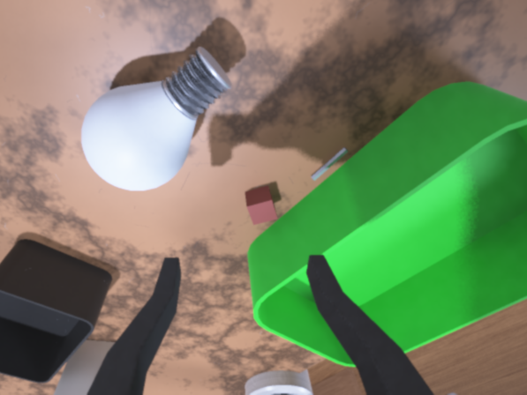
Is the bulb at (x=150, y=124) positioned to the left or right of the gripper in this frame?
I'm going with left.
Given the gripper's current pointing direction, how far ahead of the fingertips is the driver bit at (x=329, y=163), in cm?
7.8 cm ahead.
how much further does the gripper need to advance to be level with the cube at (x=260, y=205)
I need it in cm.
About 6.3 cm, forward only.
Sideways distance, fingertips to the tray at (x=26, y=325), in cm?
22.2 cm left, more or less.
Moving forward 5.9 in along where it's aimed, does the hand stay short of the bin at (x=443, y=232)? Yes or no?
No
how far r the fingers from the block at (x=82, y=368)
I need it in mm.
278 mm.
